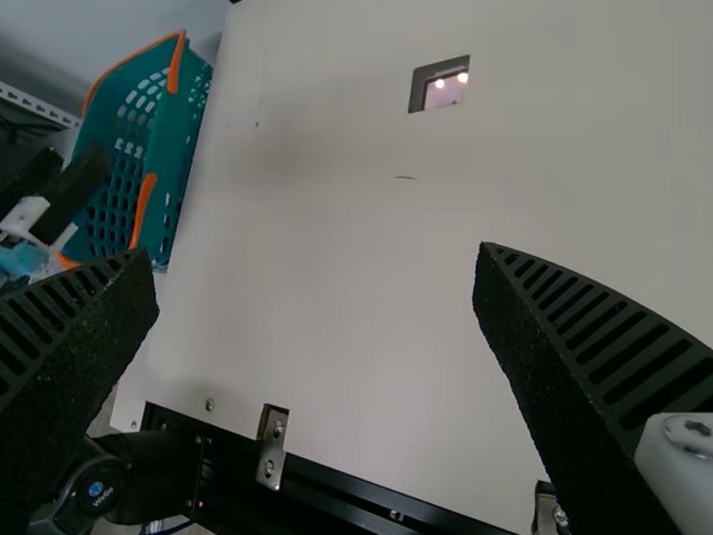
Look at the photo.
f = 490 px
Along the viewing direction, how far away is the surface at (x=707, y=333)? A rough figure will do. 12 in or so.
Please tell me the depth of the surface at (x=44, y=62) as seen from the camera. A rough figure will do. Roughly 44 in.
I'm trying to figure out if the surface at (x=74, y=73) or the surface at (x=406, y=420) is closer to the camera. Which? Going with the surface at (x=406, y=420).
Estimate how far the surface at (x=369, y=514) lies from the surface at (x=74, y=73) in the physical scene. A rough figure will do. Roughly 48 in in a straight line.
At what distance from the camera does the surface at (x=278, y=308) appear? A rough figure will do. I'd say 21 in.
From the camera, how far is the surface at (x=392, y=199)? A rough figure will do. 19 in, roughly.
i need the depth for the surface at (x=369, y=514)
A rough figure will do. 17 in.
